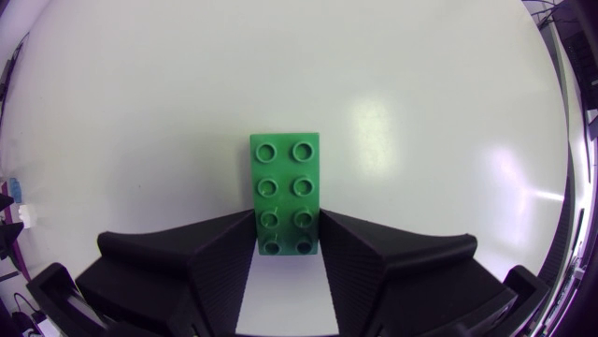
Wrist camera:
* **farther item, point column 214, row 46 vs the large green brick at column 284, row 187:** Point column 214, row 46
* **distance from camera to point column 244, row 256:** 8 cm
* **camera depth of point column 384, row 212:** 12 cm
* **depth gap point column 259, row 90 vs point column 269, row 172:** 2 cm
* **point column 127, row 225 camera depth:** 13 cm
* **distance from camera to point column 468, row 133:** 12 cm
